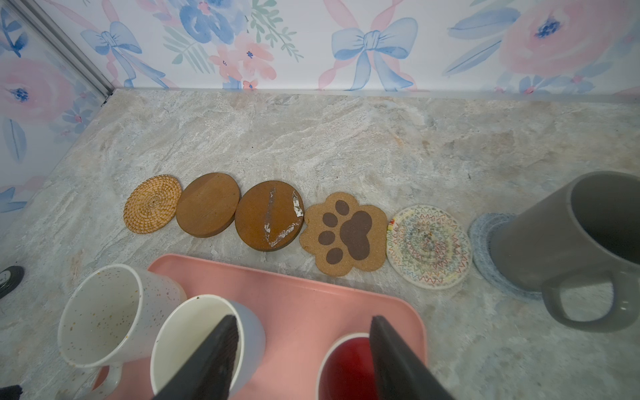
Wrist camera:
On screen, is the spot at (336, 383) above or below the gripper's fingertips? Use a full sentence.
The spot at (336, 383) appears below the gripper's fingertips in the photo.
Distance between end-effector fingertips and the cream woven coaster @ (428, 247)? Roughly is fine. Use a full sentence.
Measured from the fingertips, the cream woven coaster @ (428, 247) is 265 mm away.
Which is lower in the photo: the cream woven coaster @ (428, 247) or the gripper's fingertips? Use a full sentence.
In the photo, the gripper's fingertips appear lower than the cream woven coaster @ (428, 247).
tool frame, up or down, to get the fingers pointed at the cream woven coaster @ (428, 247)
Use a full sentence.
In the gripper's own frame, the vertical direction toward the cream woven coaster @ (428, 247) is down.
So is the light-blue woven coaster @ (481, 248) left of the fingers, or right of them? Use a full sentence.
Measured against the claw, the light-blue woven coaster @ (481, 248) lies right.
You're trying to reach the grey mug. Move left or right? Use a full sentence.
Measured against the claw, the grey mug lies right.
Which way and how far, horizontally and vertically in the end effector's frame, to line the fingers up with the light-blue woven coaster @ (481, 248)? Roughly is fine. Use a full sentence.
Aligning the claw with the light-blue woven coaster @ (481, 248) in the gripper's frame takes 227 mm right and 95 mm down.
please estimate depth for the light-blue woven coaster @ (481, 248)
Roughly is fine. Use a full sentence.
The estimated depth of the light-blue woven coaster @ (481, 248) from the camera is 291 mm.
